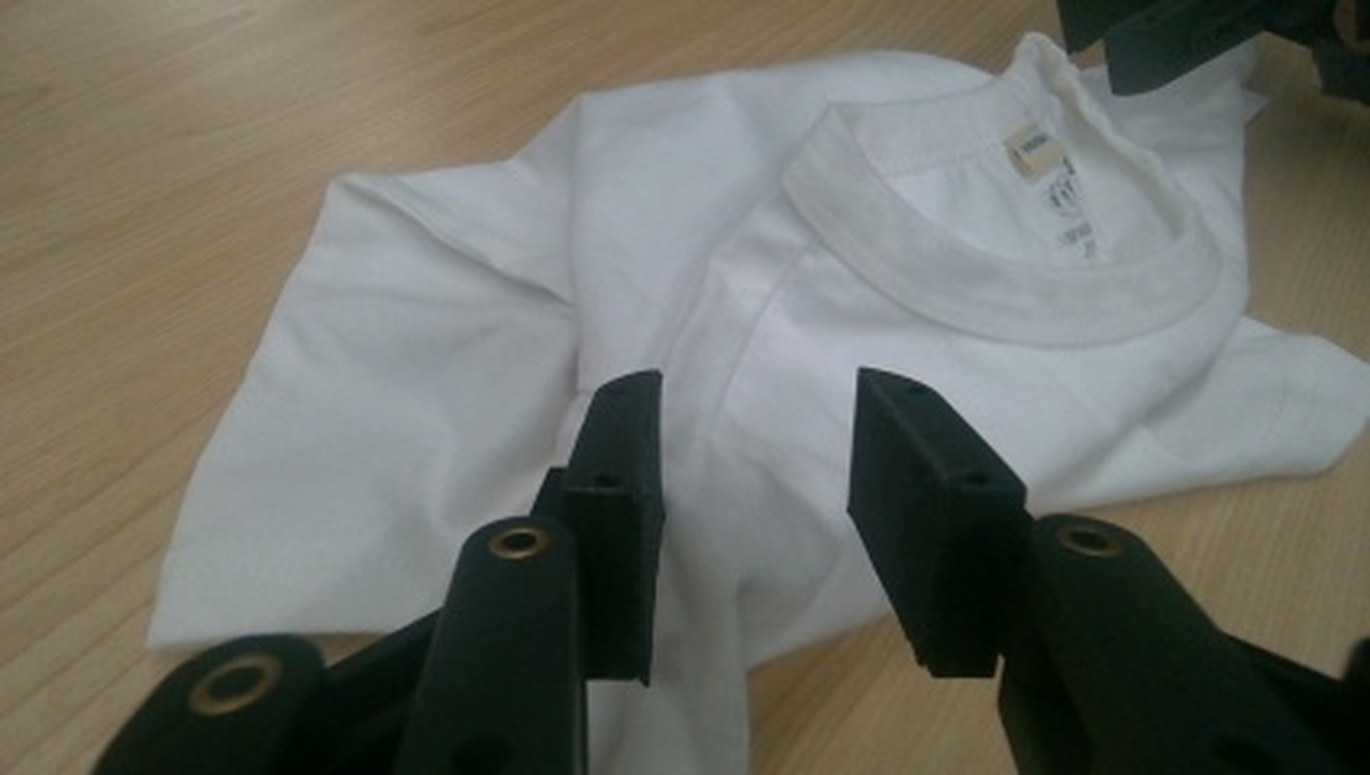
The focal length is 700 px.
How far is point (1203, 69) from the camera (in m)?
0.279
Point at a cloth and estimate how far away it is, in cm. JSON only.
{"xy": [757, 230], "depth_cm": 18.8}
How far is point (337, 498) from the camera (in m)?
0.155
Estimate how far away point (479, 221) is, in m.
0.208
